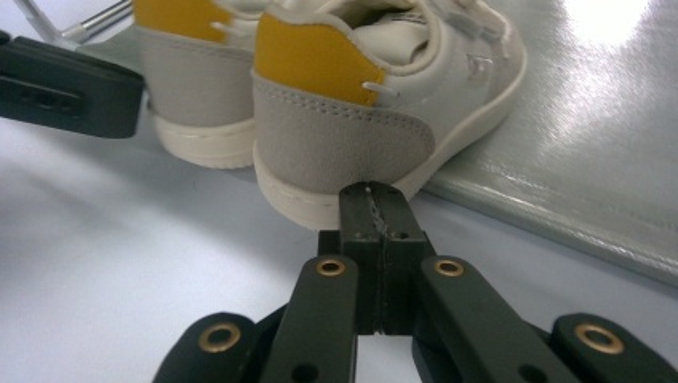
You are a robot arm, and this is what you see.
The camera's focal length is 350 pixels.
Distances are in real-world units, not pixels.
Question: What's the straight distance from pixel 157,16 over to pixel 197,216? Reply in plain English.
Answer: The estimated distance from pixel 197,216 to pixel 157,16 is 3.2 inches.

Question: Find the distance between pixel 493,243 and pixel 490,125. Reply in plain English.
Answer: In the real scene, pixel 493,243 and pixel 490,125 are separated by 2.3 inches, point to point.

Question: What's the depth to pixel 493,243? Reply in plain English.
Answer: The distance between the lens and pixel 493,243 is 5.3 inches.

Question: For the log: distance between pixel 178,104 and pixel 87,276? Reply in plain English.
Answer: Pixel 178,104 and pixel 87,276 sit about 3.2 inches from each other.

